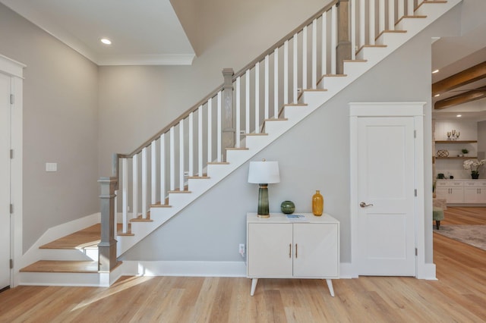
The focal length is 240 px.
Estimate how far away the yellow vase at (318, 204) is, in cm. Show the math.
Edge pixels: (317, 190), (317, 216)
Actual size ≈ 31.5 cm
Size in the image = 216 - 190 = 26 px
Depth = focal length * actual size / size in the image = 240 * 31.5 / 26 = 290.8 cm
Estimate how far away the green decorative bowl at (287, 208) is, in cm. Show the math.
Edge pixels: (280, 207), (295, 207)
Actual size ≈ 18.1 cm
Size in the image = 295 - 280 = 15 px
Depth = focal length * actual size / size in the image = 240 * 18.1 / 15 = 289.6 cm
